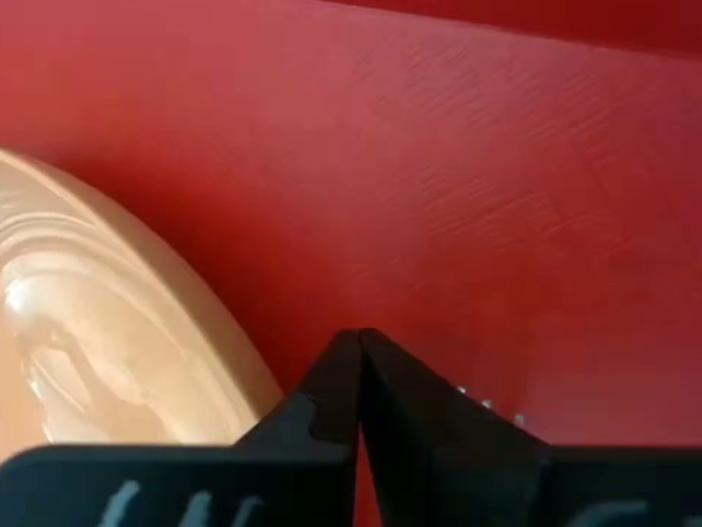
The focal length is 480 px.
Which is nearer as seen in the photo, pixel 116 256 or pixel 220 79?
pixel 220 79

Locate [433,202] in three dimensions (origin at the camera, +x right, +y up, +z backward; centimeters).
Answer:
(1.7, 1.3, -10.3)

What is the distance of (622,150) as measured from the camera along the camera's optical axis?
8.7cm

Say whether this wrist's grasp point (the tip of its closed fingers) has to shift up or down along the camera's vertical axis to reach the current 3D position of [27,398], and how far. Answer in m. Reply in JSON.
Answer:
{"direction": "down", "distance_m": 0.041}

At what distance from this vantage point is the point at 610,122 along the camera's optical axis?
8.6cm

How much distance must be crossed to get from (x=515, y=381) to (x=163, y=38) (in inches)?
4.78

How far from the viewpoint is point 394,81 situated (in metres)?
0.099

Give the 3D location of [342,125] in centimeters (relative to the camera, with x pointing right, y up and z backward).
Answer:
(-0.2, 3.1, -10.7)

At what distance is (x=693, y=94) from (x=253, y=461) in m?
0.088

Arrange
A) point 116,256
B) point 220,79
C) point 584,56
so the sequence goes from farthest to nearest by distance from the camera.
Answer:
point 116,256, point 220,79, point 584,56

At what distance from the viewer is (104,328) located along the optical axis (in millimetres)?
159

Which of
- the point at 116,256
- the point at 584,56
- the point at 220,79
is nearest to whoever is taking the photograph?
the point at 584,56

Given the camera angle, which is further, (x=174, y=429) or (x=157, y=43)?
(x=174, y=429)

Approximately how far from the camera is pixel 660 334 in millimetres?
93

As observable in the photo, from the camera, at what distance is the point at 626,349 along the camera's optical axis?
0.096 meters

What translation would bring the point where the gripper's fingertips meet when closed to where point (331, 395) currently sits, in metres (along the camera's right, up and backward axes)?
(-0.004, -0.001, 0.038)

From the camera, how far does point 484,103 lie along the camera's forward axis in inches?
3.68

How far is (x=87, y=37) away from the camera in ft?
0.434

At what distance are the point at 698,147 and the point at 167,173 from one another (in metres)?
0.122

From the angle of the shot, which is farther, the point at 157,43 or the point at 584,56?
the point at 157,43

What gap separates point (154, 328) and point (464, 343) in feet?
0.317

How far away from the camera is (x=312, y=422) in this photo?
0.207 ft

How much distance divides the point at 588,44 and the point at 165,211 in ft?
0.368

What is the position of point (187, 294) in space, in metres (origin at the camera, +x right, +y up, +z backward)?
(-0.037, -0.007, -0.105)

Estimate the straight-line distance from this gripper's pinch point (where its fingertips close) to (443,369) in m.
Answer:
0.022

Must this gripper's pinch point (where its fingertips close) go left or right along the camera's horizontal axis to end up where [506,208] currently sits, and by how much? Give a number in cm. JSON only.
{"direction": "right", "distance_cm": 3.0}
